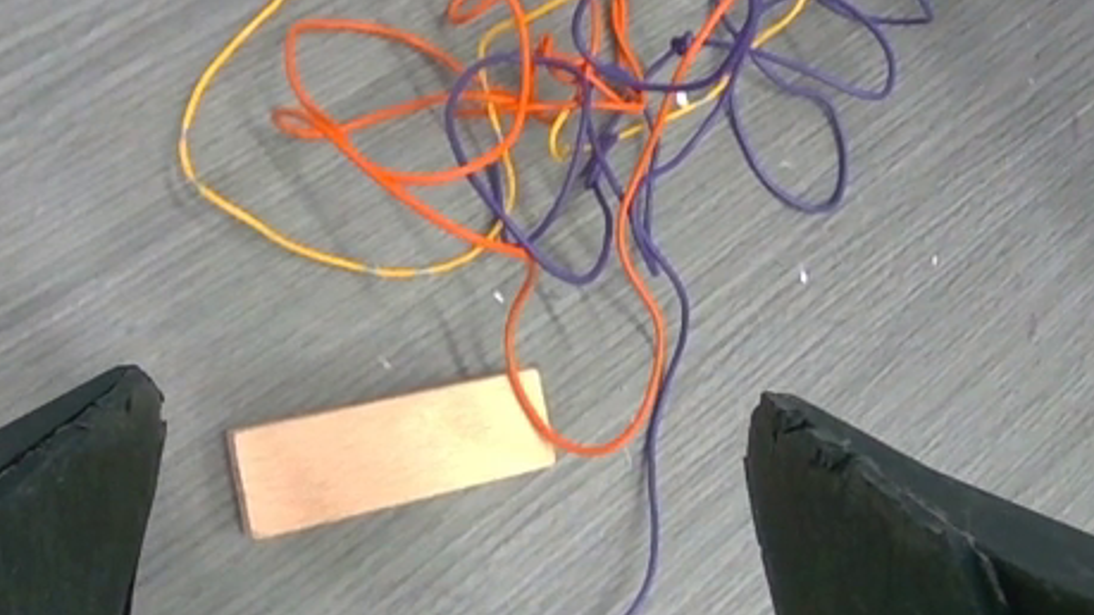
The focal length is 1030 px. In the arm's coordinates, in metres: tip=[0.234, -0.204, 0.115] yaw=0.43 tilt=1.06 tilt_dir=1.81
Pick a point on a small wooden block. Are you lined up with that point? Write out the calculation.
Small wooden block: pixel (349, 461)
Where the gripper would land, going straight down: (327, 426)
Gap right in the picture: about 0.005 m
Gap up in the picture: about -0.008 m
Picture right, in the arm's axes = (cos(yaw), sin(yaw)) = (cos(0.43), sin(0.43)) = (0.909, 0.417)
Picture up, in the arm's axes = (-sin(yaw), cos(yaw)) = (-0.417, 0.909)
Move = gap right * picture right + gap up * picture up = 0.005 * (0.909, 0.417) + (-0.008) * (-0.417, 0.909) = (0.008, -0.005) m
Goal = tip + move = (0.234, -0.204) + (0.008, -0.005) = (0.242, -0.209) m
Distance to move = sqrt(0.008^2 + (-0.005)^2) = 0.009 m
Lined up (within 0.02 m)? 0.009 < 0.02, so yes
